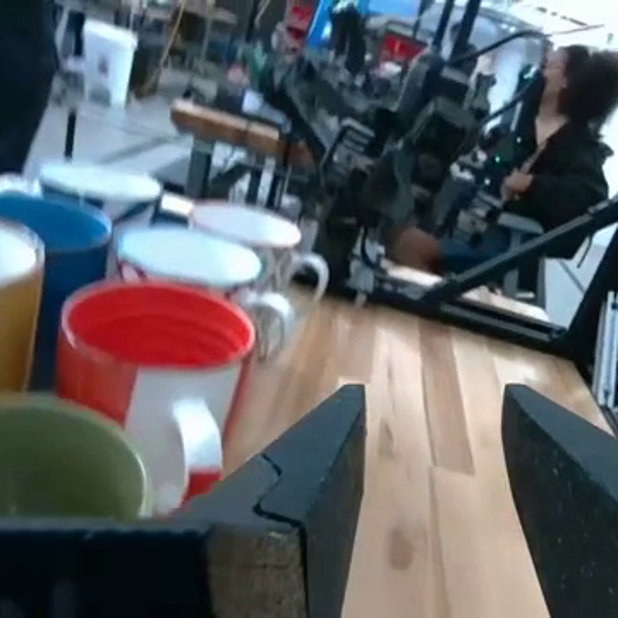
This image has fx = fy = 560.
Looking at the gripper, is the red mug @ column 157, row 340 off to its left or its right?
Left.
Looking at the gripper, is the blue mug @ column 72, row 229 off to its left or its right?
Left.
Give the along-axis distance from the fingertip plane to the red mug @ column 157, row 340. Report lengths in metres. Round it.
Approx. 0.16 metres.
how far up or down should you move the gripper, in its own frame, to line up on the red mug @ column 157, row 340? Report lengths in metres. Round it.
Down: 0.05 metres.
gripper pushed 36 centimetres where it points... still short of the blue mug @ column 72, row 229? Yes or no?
No.
